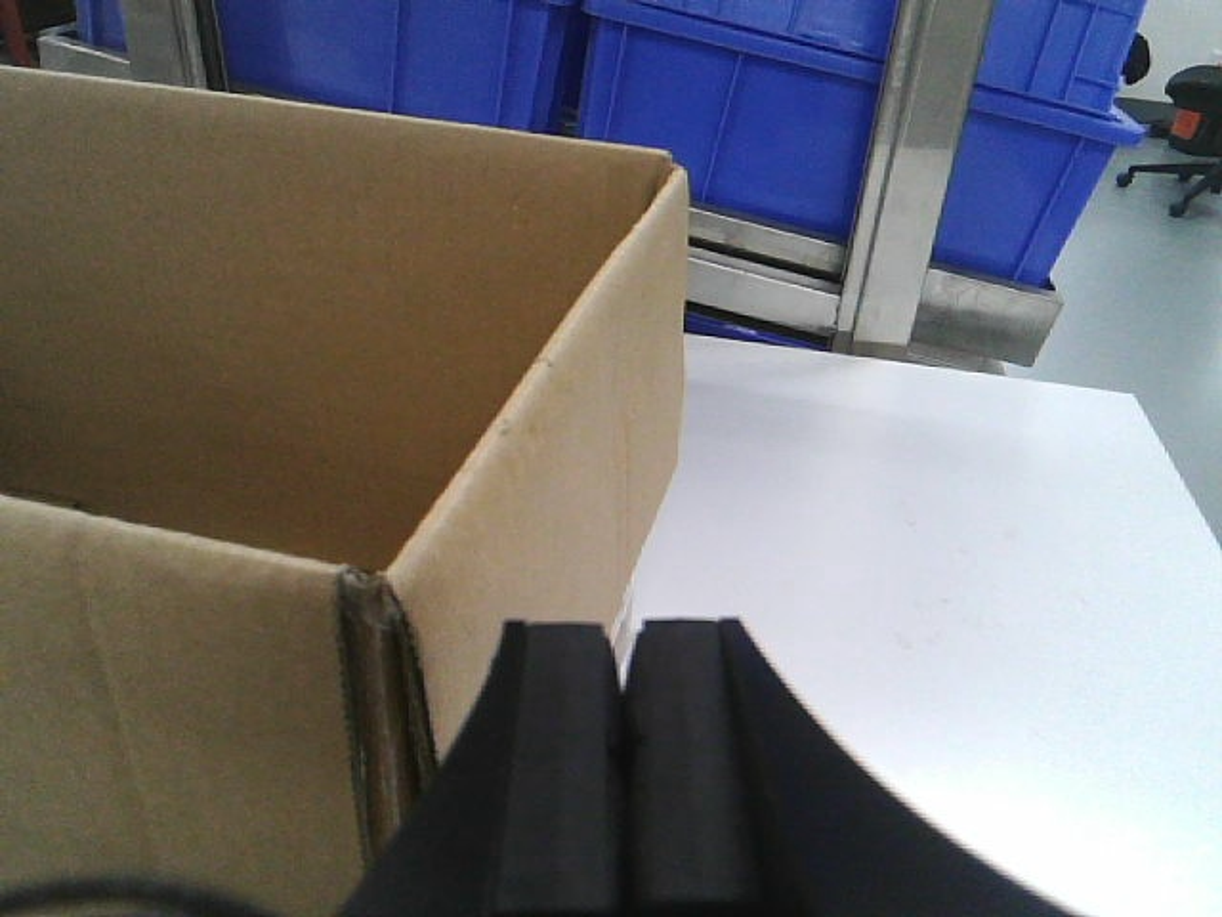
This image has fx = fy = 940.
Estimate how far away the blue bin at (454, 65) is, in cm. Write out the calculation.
Physical span ≈ 33.2 cm
Endpoints: (228, 65), (579, 65)
Span in pixels = 579 - 228 = 351 px
Distance from the camera = focal length * physical span / span in pixels = 940 * 33.2 / 351 = 88.9 cm
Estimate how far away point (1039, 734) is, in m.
0.476
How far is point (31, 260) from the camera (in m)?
0.465
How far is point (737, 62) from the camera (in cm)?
80.9
